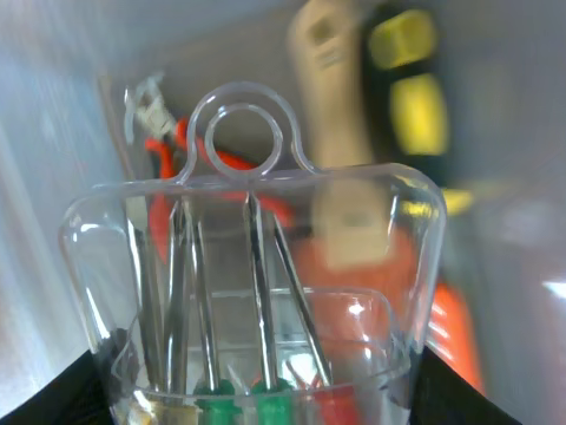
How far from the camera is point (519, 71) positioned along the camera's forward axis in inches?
7.97

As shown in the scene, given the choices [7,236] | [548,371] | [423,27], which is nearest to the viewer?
[423,27]

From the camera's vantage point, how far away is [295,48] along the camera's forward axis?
19.1 cm

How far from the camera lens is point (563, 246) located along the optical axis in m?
0.216

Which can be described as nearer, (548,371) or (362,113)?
(362,113)

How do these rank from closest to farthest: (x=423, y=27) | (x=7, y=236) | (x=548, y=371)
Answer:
(x=423, y=27) → (x=7, y=236) → (x=548, y=371)

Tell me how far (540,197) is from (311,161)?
4.87 inches

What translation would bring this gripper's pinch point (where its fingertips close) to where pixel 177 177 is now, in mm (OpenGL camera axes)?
(-47, 52, -97)

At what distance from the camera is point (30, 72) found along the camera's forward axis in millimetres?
186

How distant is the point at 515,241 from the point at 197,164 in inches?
6.87

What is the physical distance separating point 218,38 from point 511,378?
24.5 centimetres

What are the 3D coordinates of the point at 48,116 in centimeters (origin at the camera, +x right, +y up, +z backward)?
(-12.2, 5.0, -19.0)

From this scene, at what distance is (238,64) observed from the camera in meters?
0.191

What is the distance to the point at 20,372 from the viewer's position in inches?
8.15

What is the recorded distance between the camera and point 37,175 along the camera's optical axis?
19.3cm

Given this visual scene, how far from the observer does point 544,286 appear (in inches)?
8.60

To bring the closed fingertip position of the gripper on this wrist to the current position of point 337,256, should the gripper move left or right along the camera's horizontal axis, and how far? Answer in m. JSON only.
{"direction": "right", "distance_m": 0.035}

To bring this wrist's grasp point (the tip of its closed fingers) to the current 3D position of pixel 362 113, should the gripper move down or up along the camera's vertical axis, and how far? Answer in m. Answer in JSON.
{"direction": "up", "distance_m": 0.081}

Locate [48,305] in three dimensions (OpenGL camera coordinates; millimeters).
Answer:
(-130, -52, -203)

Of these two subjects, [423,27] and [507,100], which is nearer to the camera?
[423,27]

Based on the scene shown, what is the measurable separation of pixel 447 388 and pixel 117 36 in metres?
0.203

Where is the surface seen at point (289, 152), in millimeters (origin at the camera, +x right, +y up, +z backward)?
(3, 30, -197)

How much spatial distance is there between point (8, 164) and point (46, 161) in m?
0.021

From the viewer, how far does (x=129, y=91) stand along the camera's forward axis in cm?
19.1

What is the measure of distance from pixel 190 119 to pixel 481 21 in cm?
15.5

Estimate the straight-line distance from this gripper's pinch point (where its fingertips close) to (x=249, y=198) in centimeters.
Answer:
11.5

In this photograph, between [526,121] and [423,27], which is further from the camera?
[526,121]
